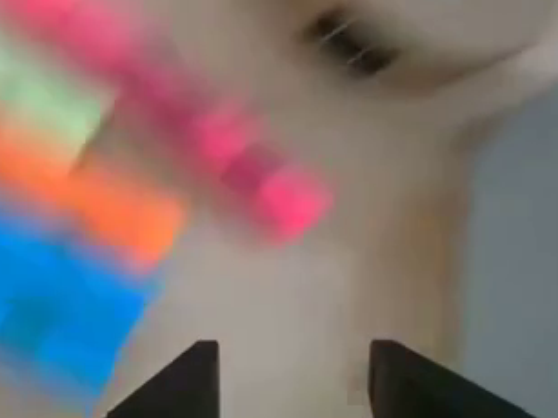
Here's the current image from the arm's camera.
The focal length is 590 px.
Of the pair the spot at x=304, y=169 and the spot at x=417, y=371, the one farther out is the spot at x=304, y=169.
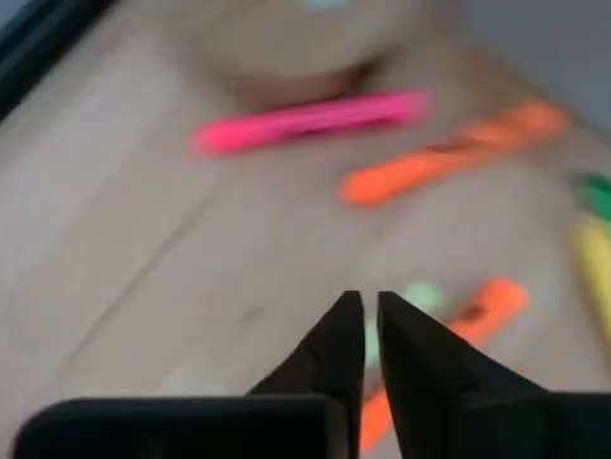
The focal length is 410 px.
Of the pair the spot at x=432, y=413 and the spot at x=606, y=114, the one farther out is the spot at x=606, y=114.
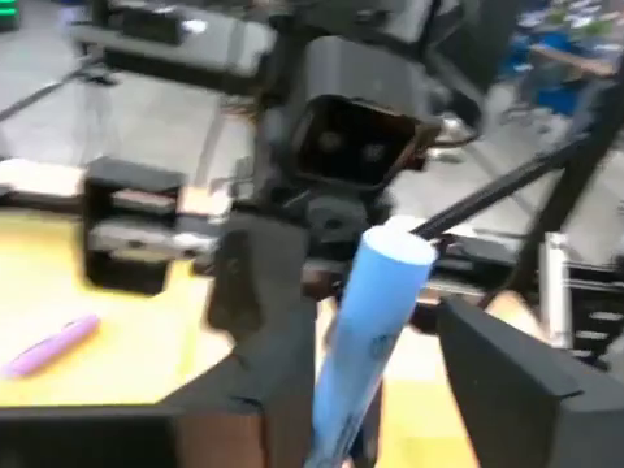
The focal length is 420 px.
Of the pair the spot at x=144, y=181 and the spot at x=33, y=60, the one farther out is the spot at x=33, y=60.
